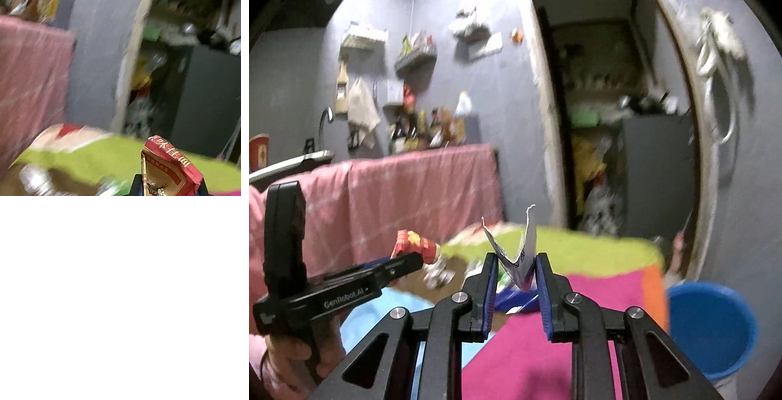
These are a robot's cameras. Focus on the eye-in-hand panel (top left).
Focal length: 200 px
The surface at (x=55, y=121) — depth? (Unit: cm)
62.8 cm
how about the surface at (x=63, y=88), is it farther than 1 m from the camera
no
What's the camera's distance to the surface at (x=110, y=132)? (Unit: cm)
86.6 cm
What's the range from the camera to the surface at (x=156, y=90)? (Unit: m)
1.753 m
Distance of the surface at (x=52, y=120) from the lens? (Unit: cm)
59.9 cm
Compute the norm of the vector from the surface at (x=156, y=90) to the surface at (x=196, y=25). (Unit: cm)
89.4 cm
